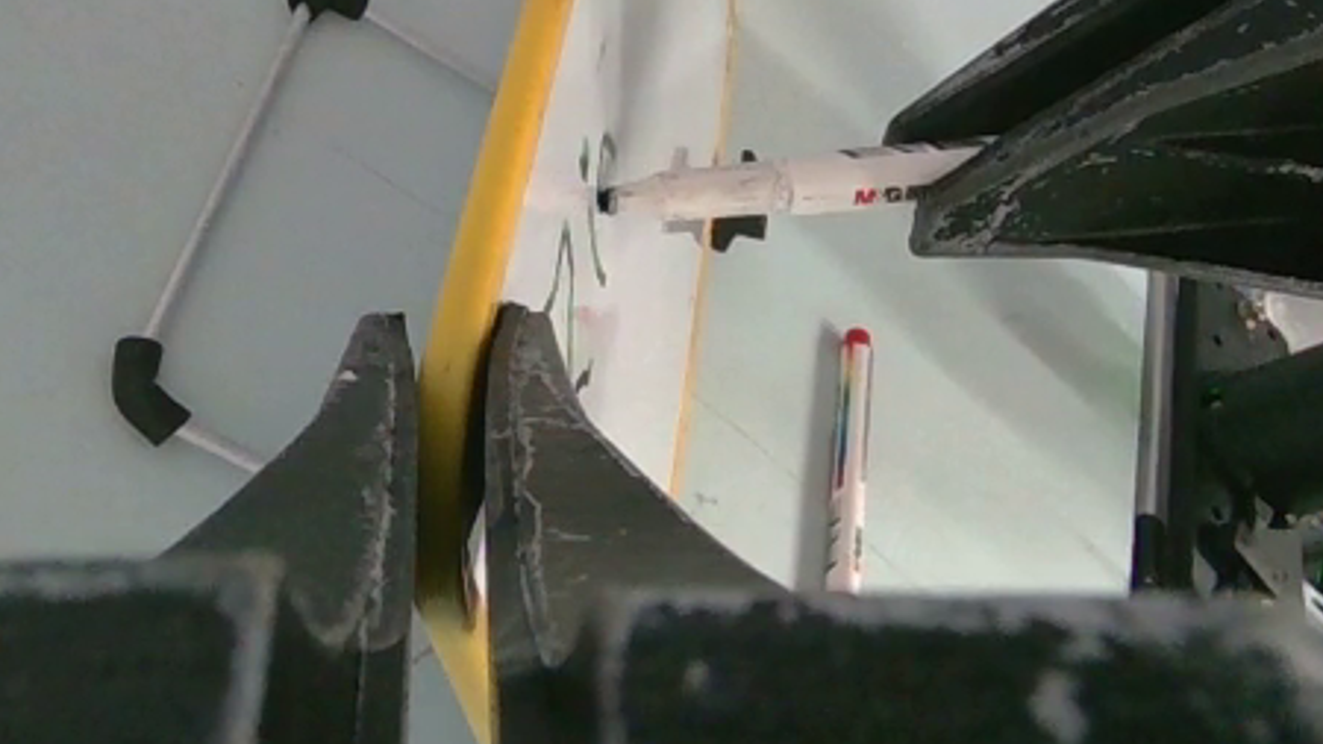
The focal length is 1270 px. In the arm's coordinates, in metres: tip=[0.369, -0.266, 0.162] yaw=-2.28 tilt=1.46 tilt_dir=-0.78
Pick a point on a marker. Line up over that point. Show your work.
Marker: at (845, 551)
Where the gripper would land: (72, 645)
Error right in the picture ~ 0.228 m
Error up in the picture ~ 0.051 m
Picture right, in the arm's axes = (cos(yaw), sin(yaw)) = (cos(-2.28), sin(-2.28)) = (-0.651, -0.759)
Picture up, in the arm's axes = (-sin(yaw), cos(yaw)) = (0.759, -0.651)
Move = error right * picture right + error up * picture up = 0.228 * (-0.651, -0.759) + 0.051 * (0.759, -0.651) = (-0.110, -0.206) m
Goal = tip + move = (0.369, -0.266) + (-0.110, -0.206) = (0.259, -0.472) m
Length of the move = sqrt((-0.110)**2 + (-0.206)**2) = 0.234 m
Lined up already (within 0.02 m)? 0.234 >= 0.02, so no
